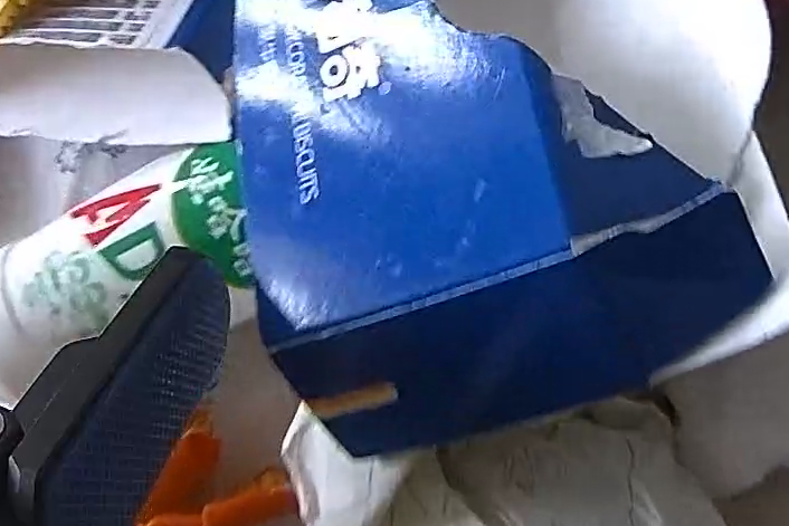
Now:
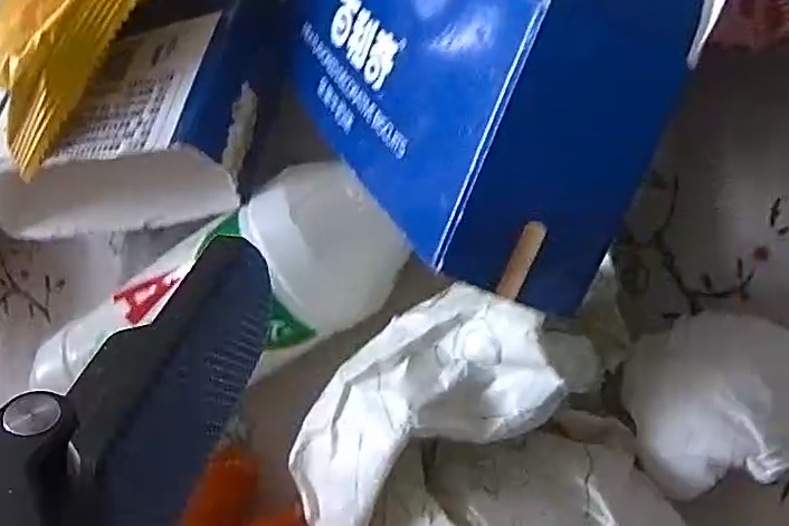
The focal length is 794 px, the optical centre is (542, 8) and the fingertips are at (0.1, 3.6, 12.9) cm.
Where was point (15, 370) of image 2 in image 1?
out of view
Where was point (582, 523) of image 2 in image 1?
[628, 523]
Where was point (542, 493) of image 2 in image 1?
[582, 489]
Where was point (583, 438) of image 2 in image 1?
[617, 426]
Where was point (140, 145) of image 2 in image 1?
[127, 41]
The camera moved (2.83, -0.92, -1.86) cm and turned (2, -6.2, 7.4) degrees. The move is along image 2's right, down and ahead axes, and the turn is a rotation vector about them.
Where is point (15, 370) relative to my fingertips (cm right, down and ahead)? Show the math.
Same point in image 1: out of view, so can't triangulate
Depth: about 19.2 cm
Right of the camera: about -16.8 cm
Down from the camera: about 11.5 cm
From the fingertips = (right, down, depth) - fingertips = (-16.8, 11.5, 19.2) - (0.1, 3.6, 12.9) = (-16.9, 7.9, 6.3) cm
Would closing now pinch that exact spot? no
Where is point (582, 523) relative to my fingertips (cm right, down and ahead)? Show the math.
Same point in image 1: (628, 523)
Lens distortion: too large to triangulate
Depth: about 12.5 cm
Right of the camera: about 0.8 cm
Down from the camera: about 9.6 cm
From the fingertips = (right, down, depth) - fingertips = (0.8, 9.6, 12.5) - (0.1, 3.6, 12.9) = (0.7, 6.0, -0.4) cm
Would closing now pinch that exact spot? no
